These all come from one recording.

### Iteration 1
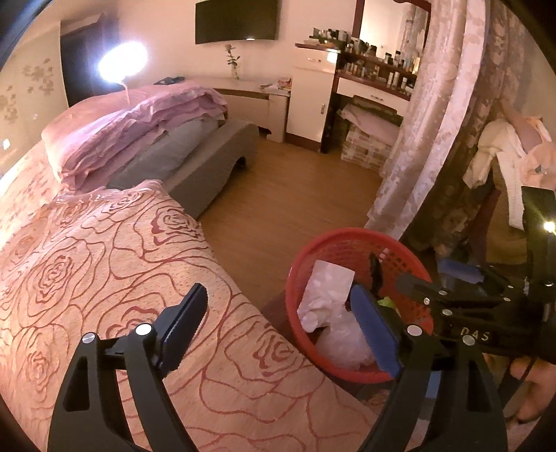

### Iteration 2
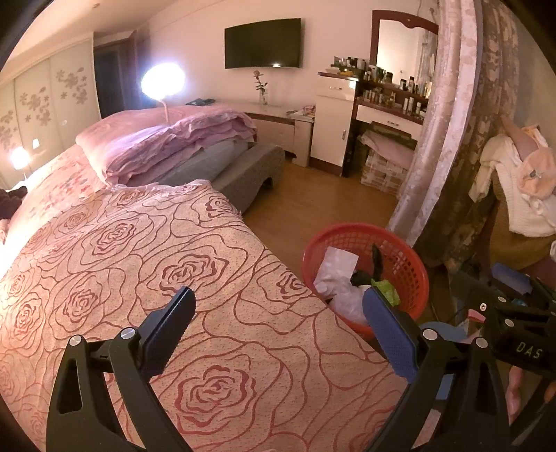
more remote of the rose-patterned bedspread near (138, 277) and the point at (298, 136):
the point at (298, 136)
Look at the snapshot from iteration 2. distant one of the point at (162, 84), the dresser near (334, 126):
the dresser near (334, 126)
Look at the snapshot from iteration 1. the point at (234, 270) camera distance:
872 mm
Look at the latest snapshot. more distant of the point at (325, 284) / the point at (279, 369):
the point at (325, 284)
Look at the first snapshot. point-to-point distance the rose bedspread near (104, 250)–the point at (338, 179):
1334 mm
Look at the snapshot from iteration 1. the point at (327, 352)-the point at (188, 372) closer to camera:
the point at (188, 372)
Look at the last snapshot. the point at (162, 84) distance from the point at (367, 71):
1448 mm
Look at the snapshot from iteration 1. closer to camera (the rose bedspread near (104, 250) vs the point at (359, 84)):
the rose bedspread near (104, 250)
